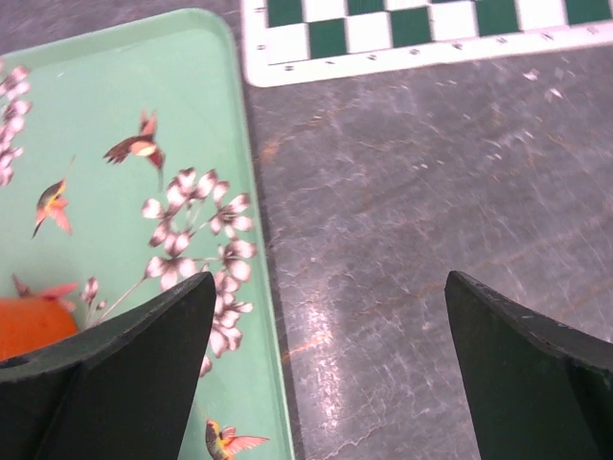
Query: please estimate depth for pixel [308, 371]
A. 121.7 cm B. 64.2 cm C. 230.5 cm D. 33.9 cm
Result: D. 33.9 cm
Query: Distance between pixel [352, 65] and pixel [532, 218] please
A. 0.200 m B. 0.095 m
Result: A. 0.200 m
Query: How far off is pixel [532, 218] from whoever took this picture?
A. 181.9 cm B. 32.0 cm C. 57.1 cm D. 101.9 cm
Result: B. 32.0 cm
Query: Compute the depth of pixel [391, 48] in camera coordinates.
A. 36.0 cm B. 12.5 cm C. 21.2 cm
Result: A. 36.0 cm
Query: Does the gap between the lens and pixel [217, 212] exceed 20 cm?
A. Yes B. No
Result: A. Yes
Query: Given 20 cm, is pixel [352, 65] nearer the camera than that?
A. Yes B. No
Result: B. No
